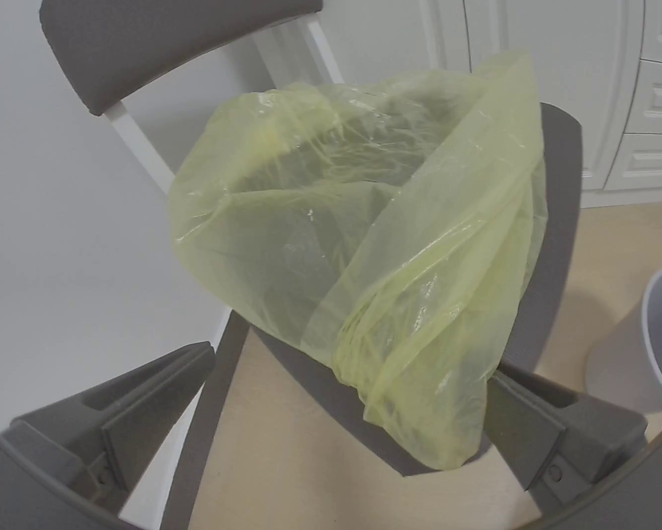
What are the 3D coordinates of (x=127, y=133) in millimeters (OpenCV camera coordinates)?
(-245, -147, 230)

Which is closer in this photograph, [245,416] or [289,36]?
[289,36]

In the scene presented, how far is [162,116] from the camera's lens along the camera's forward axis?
423mm

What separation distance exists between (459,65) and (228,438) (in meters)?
0.943

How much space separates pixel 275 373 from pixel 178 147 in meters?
0.580

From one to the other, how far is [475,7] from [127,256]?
0.760 m

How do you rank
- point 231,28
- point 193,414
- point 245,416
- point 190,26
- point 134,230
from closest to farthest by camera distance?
1. point 190,26
2. point 231,28
3. point 134,230
4. point 193,414
5. point 245,416

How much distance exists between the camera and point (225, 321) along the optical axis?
637mm

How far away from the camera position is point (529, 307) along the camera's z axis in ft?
0.408

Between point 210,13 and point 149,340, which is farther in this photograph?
point 149,340

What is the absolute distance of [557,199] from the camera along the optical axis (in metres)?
0.153

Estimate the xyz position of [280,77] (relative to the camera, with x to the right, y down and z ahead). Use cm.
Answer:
(-10.7, -38.5, 44.0)

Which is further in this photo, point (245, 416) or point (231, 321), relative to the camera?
point (231, 321)

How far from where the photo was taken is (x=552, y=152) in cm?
17.6

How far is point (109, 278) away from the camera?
0.372 m

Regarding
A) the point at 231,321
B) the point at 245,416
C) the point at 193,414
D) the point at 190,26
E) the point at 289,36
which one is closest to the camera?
the point at 190,26

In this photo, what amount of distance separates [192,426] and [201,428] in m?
0.031

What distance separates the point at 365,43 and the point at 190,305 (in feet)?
2.131

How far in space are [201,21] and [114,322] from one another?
0.497 meters

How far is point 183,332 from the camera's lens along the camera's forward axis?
1.724 ft

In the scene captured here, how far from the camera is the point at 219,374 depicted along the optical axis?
1.962 ft

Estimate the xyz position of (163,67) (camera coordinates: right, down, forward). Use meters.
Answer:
(-0.196, -0.219, 0.207)

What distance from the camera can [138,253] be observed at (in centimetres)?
42.3
